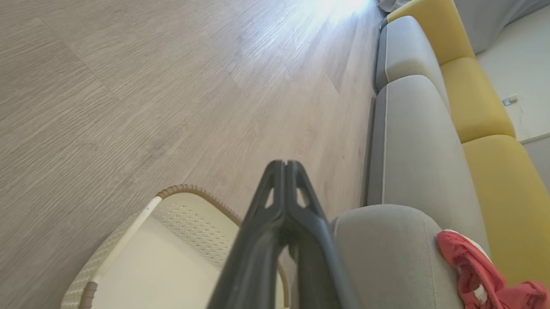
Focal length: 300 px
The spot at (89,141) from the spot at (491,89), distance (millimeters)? 2580 millimeters.
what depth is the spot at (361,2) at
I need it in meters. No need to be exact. 2.54 meters.
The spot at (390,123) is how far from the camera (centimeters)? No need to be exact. 144 centimeters.
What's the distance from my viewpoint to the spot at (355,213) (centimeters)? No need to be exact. 78 centimeters.
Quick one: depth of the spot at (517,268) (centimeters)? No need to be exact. 118 centimeters.
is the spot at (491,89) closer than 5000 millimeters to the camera Yes.
